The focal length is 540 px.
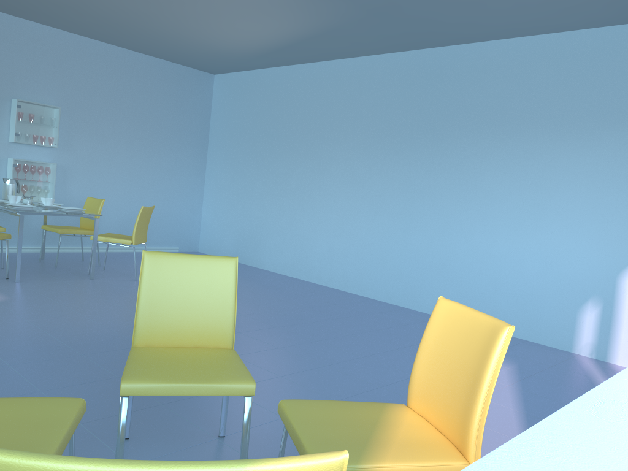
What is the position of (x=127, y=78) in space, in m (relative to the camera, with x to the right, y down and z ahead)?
(-2.29, -1.92, 6.68)

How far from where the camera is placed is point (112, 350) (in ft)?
9.79

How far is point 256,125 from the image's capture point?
6.88 m

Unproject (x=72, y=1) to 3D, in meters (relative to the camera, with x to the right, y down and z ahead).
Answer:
(-2.22, -2.15, 5.00)

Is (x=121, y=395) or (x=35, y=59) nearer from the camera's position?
(x=121, y=395)

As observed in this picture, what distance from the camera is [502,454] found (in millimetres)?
552

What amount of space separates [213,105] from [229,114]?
0.44m

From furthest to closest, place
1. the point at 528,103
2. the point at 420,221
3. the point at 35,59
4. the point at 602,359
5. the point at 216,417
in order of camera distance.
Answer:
the point at 35,59, the point at 420,221, the point at 528,103, the point at 602,359, the point at 216,417

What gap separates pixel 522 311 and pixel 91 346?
319 cm

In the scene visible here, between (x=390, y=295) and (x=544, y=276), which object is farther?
(x=390, y=295)

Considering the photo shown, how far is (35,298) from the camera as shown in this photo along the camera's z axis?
3.98 m

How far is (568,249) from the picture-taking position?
13.6 feet

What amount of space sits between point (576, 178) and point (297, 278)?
317cm

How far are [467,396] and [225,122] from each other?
6.52 metres

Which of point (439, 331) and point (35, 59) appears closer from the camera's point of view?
point (439, 331)

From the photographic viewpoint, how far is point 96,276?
16.6 feet

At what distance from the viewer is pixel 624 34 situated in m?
4.12

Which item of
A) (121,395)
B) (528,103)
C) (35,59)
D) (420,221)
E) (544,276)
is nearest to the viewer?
(121,395)

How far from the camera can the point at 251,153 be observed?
694cm

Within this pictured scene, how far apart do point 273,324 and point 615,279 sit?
97.7 inches

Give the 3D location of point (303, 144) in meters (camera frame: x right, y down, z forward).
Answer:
(-0.12, -1.05, 6.24)

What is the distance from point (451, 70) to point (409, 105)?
0.51m

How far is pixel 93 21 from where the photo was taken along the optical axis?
5592 mm
